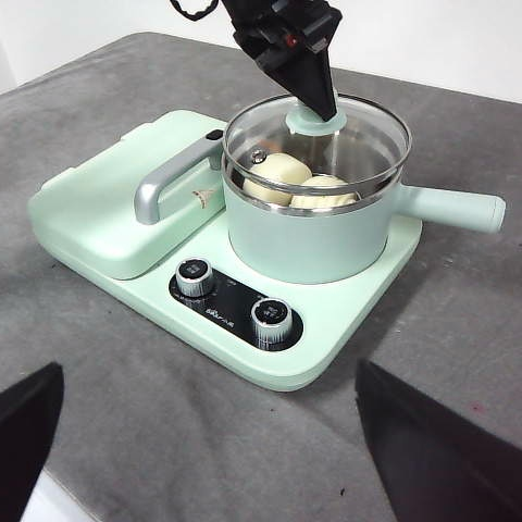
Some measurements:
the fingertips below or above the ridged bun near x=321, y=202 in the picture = Below.
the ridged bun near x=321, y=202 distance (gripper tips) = 29.0 cm.
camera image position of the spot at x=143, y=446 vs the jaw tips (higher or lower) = Lower.
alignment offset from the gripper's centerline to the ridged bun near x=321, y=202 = Right 8.9 cm and down 2.7 cm.
